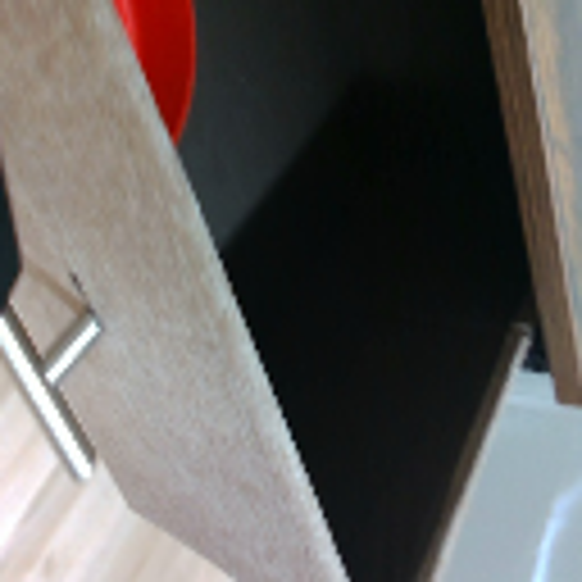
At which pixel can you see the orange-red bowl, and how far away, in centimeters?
(165,56), 31.3 centimeters

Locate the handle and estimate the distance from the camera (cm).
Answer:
(47, 388), 21.4 cm

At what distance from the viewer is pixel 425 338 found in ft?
1.036

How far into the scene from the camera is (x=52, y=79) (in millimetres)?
152

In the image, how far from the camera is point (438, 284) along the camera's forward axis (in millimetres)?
334

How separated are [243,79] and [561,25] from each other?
0.205m

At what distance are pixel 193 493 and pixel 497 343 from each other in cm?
16.3

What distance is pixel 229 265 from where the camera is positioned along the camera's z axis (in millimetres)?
376

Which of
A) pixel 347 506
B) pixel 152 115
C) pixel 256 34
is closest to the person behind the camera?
pixel 152 115

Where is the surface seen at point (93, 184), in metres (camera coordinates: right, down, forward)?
(-0.059, -0.023, 0.167)

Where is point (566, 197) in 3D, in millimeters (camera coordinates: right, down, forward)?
(117, -29, 242)

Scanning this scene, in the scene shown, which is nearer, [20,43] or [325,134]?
[20,43]

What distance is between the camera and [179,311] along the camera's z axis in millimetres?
169

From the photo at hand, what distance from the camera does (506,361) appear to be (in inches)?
11.23

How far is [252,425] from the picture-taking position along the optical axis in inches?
6.80

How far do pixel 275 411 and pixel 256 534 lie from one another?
0.232 ft

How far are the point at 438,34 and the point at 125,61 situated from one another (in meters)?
0.284

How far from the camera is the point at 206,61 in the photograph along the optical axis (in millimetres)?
359

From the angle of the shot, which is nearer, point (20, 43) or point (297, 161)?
point (20, 43)
